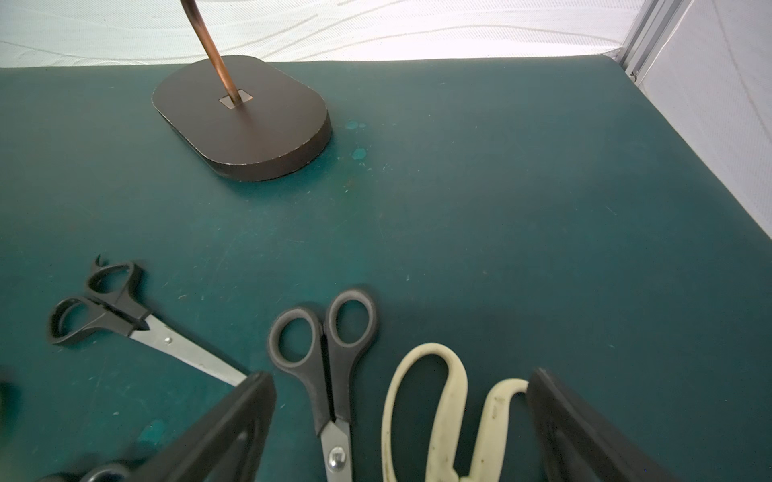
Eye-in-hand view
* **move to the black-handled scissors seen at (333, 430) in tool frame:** left by 3 cm / down by 5 cm / forward by 2 cm
